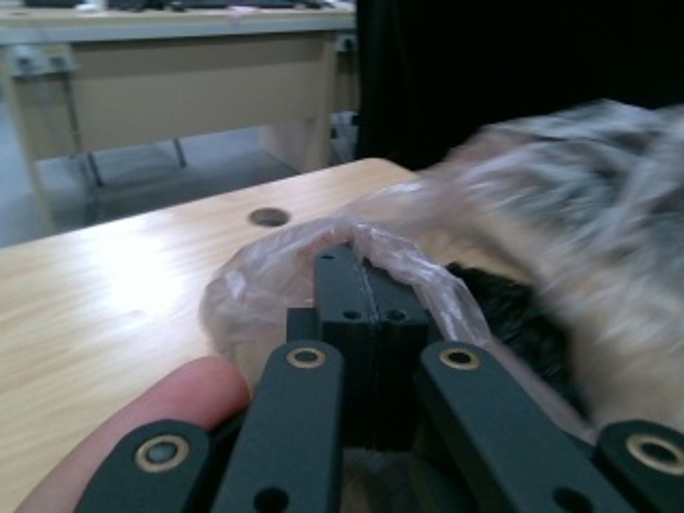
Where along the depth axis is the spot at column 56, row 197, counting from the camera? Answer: 1.94 m.
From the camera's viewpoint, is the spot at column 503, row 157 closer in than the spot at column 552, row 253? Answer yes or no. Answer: No.
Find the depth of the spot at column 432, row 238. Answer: 0.17 m.
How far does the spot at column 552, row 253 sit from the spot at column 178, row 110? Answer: 1.74 m.
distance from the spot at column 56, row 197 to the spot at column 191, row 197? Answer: 0.58 m.
